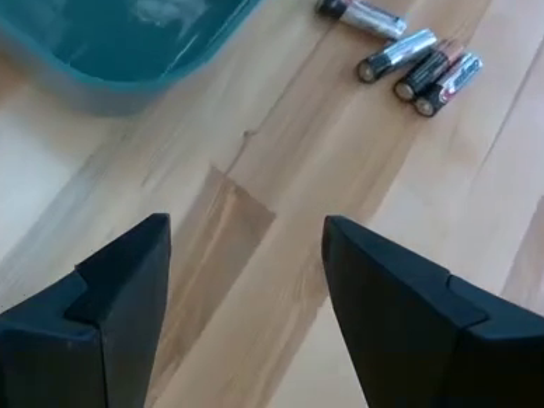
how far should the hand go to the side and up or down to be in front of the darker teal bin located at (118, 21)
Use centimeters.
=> 5.3 cm to the left, 4.4 cm up
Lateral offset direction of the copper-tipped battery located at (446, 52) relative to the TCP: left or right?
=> right
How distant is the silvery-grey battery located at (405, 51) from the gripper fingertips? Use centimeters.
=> 18.6 cm
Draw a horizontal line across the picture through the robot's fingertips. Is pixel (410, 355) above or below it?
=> below
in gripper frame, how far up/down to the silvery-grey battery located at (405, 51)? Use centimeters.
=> 2.8 cm up
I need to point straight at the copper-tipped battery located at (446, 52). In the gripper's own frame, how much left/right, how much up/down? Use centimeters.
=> 12.5 cm to the right, 2.6 cm up
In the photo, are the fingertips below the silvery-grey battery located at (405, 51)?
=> yes
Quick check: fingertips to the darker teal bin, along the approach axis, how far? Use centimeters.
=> 12.8 cm
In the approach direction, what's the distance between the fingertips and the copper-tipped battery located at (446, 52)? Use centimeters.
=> 16.7 cm
